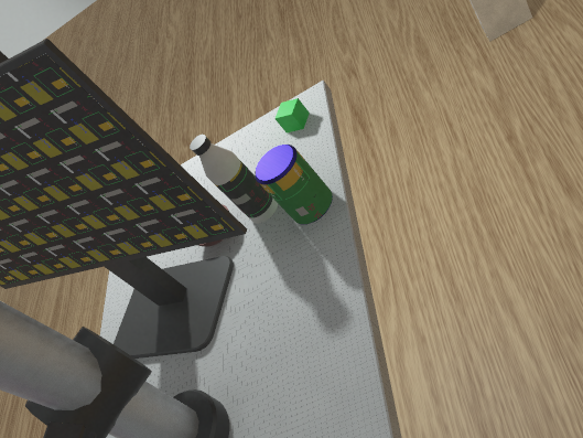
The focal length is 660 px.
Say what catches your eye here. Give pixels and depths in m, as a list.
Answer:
- can [293,184]: 0.962 m
- bottle [234,180]: 1.029 m
- cube [292,115]: 1.161 m

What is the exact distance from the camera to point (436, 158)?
2258 millimetres

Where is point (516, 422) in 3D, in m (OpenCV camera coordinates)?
(0.546, 0.492, 1.559)

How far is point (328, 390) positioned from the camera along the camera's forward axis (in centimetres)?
81.3

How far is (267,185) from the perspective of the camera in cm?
96.3

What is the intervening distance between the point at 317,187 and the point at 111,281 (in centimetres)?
48.1

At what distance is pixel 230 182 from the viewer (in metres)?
1.029

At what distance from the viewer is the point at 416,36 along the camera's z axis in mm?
2751

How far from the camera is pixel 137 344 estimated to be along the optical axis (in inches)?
42.17

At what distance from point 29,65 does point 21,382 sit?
1.024ft

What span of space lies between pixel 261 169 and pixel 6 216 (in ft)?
1.189

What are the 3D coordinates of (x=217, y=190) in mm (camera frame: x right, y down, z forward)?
(-135, -52, 1225)

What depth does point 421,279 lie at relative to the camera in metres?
1.984

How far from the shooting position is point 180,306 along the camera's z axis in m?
1.067

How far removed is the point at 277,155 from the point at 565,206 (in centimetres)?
117.8
